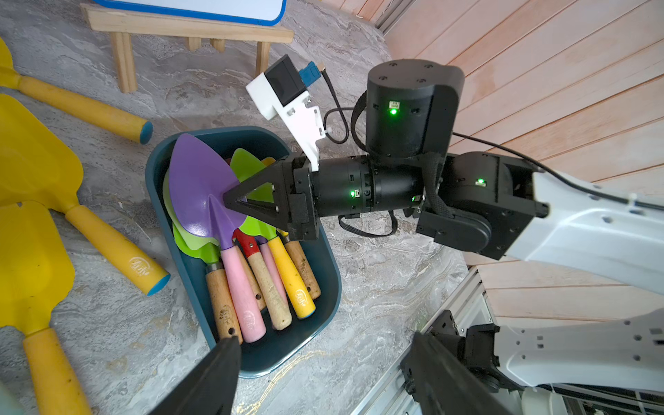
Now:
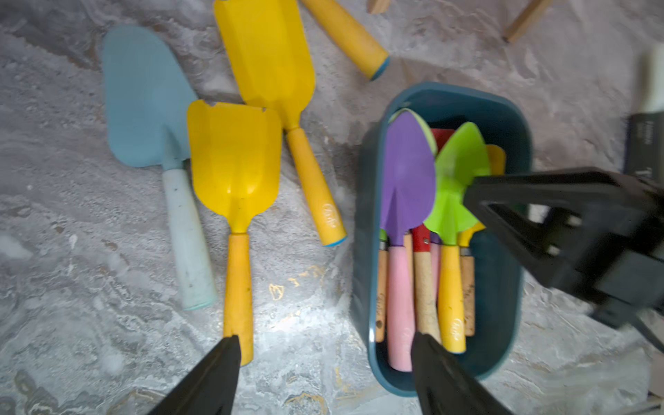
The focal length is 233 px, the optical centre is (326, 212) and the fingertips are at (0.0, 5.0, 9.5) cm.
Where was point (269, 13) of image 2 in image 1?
out of view
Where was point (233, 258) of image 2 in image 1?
[35, 361]
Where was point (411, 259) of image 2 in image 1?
[245, 264]
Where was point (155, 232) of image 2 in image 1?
out of view
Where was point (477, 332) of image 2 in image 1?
[321, 291]
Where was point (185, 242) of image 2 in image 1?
out of view
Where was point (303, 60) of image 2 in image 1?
[58, 148]
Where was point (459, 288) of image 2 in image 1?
[292, 266]
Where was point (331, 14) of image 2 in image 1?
[74, 104]
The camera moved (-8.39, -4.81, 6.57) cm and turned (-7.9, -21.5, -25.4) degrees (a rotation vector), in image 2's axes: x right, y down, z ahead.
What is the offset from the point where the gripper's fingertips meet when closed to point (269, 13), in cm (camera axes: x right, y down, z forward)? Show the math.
Match in image 1: out of view, so can't triangulate
Depth by eye ≈ 18.3 cm
Right of the camera ≈ -4.4 cm
Down from the camera ≈ -14.7 cm
Offset = (right, down, depth) - fingertips = (-4.4, -14.7, 18.3) - (0.0, 5.0, 9.5) = (-4.4, -19.7, 8.8) cm
Would closing now pinch that exact spot? no
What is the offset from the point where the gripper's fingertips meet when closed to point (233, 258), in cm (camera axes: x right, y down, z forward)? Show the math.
Match in image 1: (35, 361)
Lens distortion: small
With the camera's turn undone = (35, 361) rotated by (7.9, 21.5, 25.4) degrees = (181, 207)
Disparity in x = 181 - 233 = -52 px
Pixels from centre = 181 - 326 = -145 px
Depth = (focal length · move right - pixels from centre · move ahead) / disparity = (233 · (-8.39) - (-145) · 6.57) / (-52) = (-1954.87 - (-952.65)) / (-52) = -1002.22 / (-52) = 19.3 cm
Right of the camera ≈ -7.6 cm
Down from the camera ≈ 3.6 cm
Offset = (right, down, depth) - fingertips = (-7.6, 3.6, 19.3) - (0.0, 5.0, 9.5) = (-7.6, -1.4, 9.8) cm
Would closing now pinch that exact spot? no
